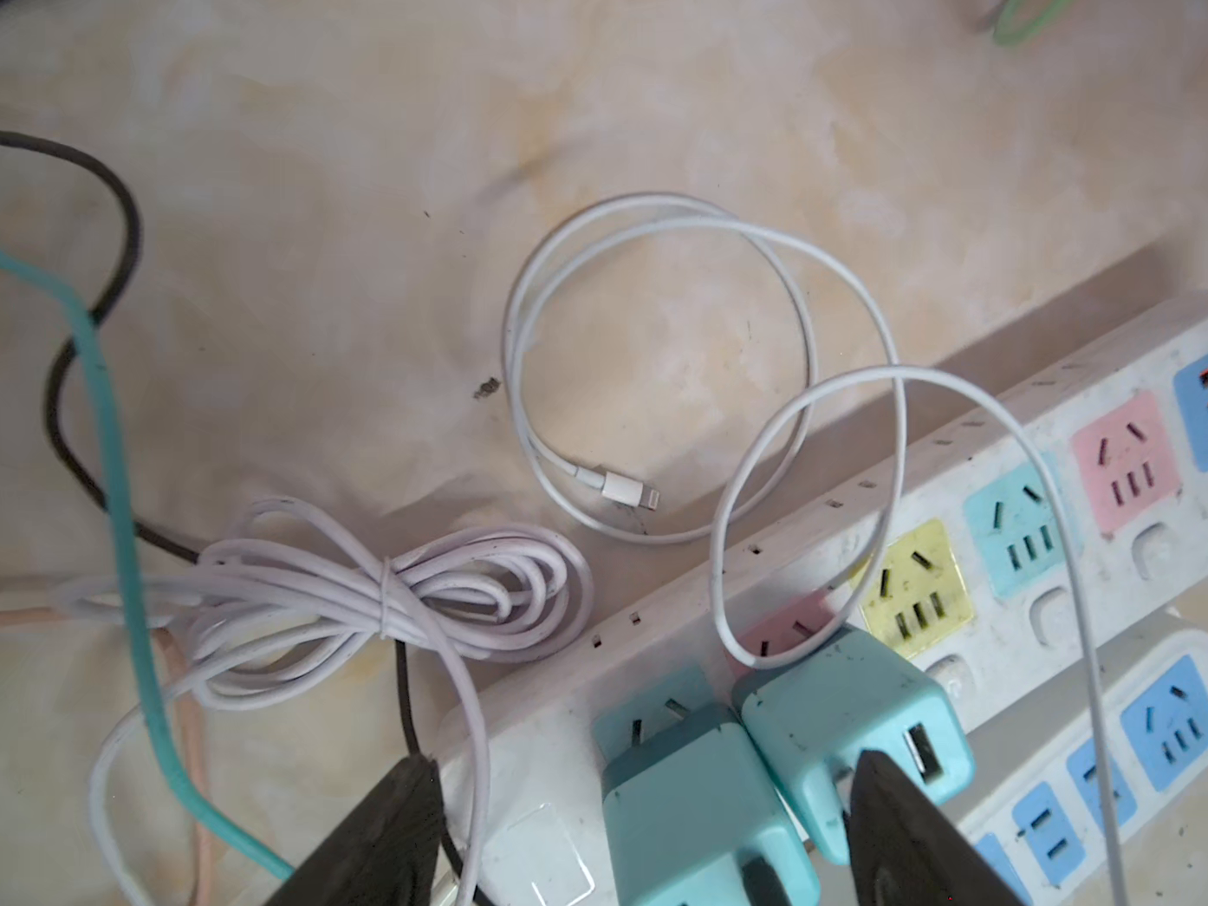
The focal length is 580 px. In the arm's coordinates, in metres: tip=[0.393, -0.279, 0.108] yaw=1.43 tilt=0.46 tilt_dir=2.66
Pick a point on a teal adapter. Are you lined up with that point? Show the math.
Teal adapter: pixel (697, 829)
Spot straight below the gripper: (586, 627)
Offset right in the image ≈ 0.019 m
Offset up in the image ≈ -0.026 m
Image right, in the arm's axes = (cos(yaw), sin(yaw)) = (cos(1.43), sin(1.43)) = (0.140, 0.990)
Image up, in the arm's axes = (-sin(yaw), cos(yaw)) = (-0.990, 0.140)
Move = offset right * image right + offset up * image up = 0.019 * (0.140, 0.990) + (-0.026) * (-0.990, 0.140) = (0.028, 0.015) m
Goal = tip + move = (0.393, -0.279) + (0.028, 0.015) = (0.421, -0.264) m
Distance to move = sqrt(0.028^2 + 0.015^2) = 0.032 m
Lined up (within 0.02 m)? 0.032 >= 0.02, so no
